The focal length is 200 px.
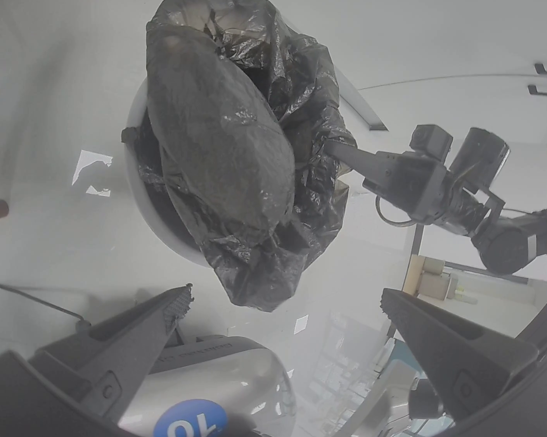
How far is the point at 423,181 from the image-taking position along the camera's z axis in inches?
5.23

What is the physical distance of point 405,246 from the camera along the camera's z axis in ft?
5.715

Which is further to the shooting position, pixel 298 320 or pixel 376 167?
pixel 298 320

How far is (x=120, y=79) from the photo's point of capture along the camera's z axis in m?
0.237

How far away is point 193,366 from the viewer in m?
0.208

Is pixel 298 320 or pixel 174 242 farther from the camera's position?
pixel 298 320

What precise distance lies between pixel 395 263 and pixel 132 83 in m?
1.947

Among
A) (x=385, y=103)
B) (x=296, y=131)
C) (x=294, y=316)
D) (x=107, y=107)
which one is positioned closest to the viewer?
(x=296, y=131)

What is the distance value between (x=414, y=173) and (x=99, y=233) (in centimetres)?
43.5

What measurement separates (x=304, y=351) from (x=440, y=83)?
1055mm

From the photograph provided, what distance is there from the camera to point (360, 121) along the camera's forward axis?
0.745 meters

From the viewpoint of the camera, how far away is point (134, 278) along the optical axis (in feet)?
1.073

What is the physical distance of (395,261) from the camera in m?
1.532

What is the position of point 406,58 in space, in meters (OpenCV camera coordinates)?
(0.298, -0.352, 0.308)

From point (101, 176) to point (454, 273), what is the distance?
479.8 centimetres

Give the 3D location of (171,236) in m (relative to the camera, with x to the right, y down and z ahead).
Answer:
(-0.074, 0.014, 0.138)

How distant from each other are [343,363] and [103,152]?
167.2 cm

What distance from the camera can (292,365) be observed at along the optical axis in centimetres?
75.0

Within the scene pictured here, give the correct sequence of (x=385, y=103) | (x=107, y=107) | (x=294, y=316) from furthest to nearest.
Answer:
1. (x=294, y=316)
2. (x=385, y=103)
3. (x=107, y=107)

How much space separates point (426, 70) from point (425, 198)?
17.45 inches

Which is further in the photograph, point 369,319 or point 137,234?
point 369,319

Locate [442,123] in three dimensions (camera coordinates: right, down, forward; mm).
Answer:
(577, -313, 503)

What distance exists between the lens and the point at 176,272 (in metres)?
0.382
